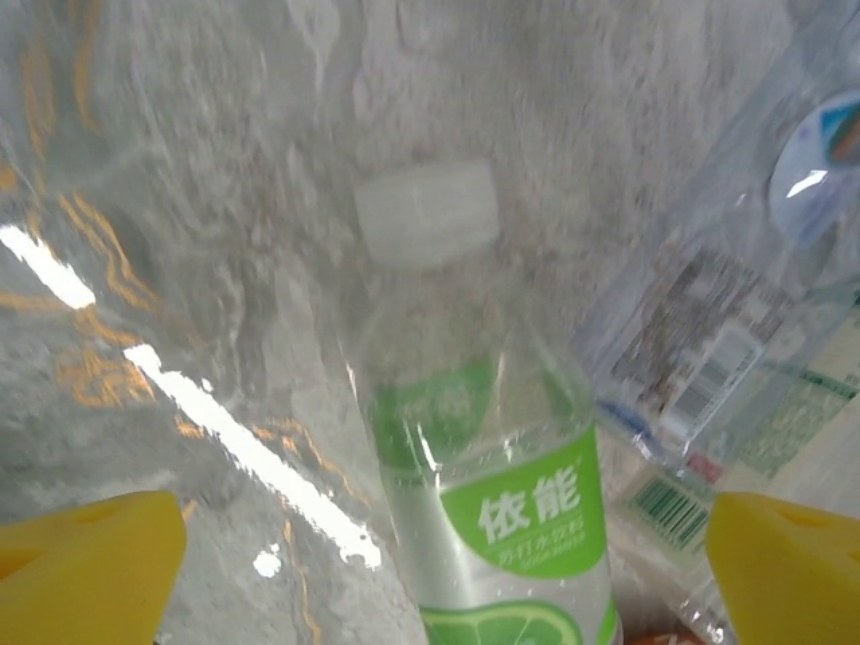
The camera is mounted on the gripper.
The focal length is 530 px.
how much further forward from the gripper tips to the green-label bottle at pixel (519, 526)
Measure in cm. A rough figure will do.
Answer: 2 cm from the fingertips.
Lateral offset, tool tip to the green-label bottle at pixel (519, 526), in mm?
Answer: Close to 18 mm right.
